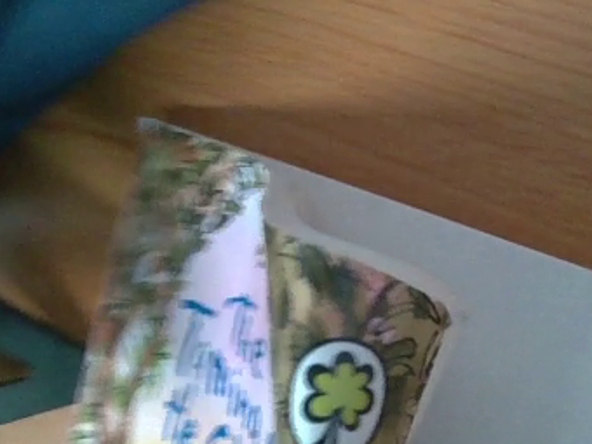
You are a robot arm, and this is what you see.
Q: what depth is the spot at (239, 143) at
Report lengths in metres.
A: 0.159 m
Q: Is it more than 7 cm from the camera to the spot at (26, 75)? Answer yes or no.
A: Yes
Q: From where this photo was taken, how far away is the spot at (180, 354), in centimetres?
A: 15.5 cm
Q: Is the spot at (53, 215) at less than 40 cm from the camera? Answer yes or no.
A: Yes
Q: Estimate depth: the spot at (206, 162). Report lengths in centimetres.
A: 15.9 cm
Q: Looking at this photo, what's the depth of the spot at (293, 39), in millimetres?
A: 153 mm
